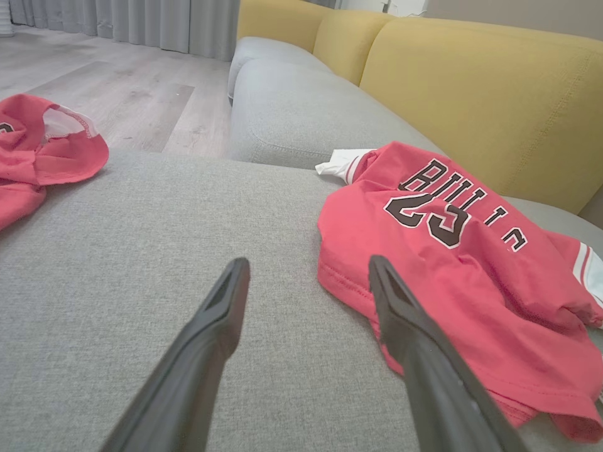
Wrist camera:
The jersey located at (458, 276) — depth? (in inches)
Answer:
about 10.4 inches
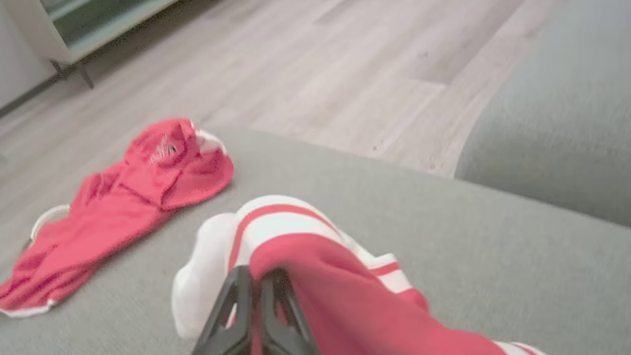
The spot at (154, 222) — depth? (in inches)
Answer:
about 16.4 inches
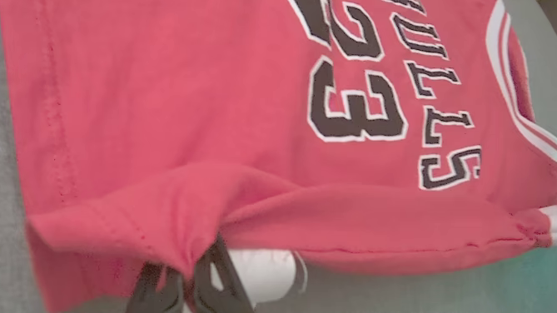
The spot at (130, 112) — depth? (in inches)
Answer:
about 5.8 inches
